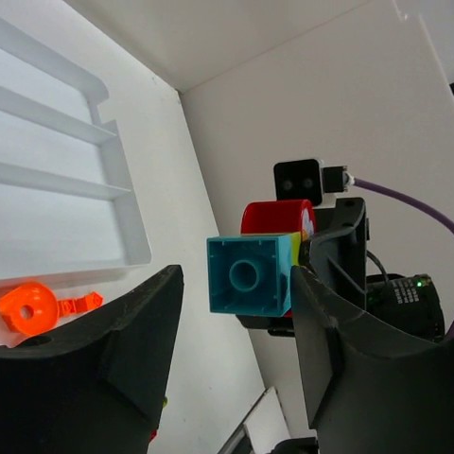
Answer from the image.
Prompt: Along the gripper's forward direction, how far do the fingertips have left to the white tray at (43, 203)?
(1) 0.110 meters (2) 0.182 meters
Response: (2) 0.182 meters

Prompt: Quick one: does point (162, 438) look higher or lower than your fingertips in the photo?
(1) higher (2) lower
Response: (2) lower

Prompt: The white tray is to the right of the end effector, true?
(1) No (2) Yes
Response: (1) No

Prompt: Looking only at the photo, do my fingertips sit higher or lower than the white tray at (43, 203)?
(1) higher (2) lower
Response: (2) lower

